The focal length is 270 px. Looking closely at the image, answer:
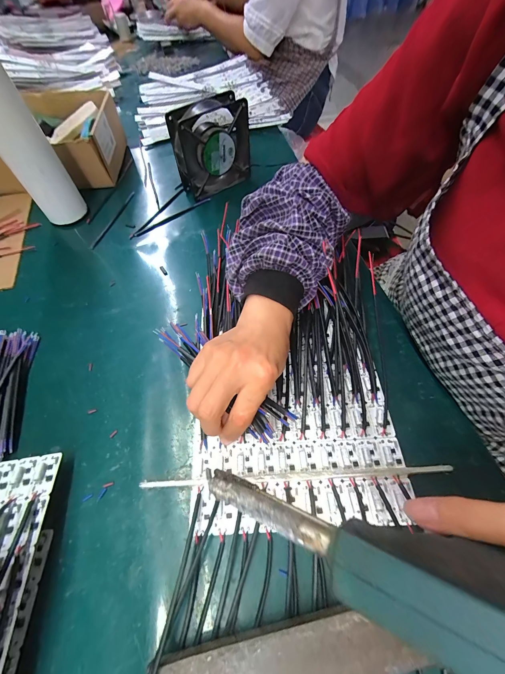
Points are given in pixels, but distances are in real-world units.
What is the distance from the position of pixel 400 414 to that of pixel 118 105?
0.937m

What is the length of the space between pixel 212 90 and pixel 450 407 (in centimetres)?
83.2

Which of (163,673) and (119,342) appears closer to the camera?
(163,673)

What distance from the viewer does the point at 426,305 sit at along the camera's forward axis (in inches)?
9.29

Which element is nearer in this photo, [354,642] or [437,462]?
[354,642]

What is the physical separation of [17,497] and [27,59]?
97.1 cm

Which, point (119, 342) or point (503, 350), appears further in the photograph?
point (119, 342)

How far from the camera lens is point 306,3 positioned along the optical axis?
29.16 inches

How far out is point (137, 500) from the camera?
24.6cm

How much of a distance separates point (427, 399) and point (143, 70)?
109.0cm

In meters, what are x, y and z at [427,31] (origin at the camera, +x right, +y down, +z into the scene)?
(0.126, -0.219, 0.193)

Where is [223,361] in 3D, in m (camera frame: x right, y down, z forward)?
(-0.025, 0.021, 0.227)

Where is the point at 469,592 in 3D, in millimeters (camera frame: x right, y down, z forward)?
(75, 88, 92)

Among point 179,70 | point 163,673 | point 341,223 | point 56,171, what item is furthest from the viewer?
point 179,70

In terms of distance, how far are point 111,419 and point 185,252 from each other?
0.252 m

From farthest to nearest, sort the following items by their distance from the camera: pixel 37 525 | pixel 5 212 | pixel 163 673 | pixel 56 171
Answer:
pixel 5 212 → pixel 56 171 → pixel 37 525 → pixel 163 673

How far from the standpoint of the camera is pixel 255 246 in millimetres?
292

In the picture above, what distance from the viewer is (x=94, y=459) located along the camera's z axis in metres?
0.264

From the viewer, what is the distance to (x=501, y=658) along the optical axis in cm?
8.3

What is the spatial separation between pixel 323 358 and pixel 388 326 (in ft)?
0.308

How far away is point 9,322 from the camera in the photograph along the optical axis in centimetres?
34.9

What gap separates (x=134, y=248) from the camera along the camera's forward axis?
415 millimetres

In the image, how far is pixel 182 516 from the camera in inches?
9.45
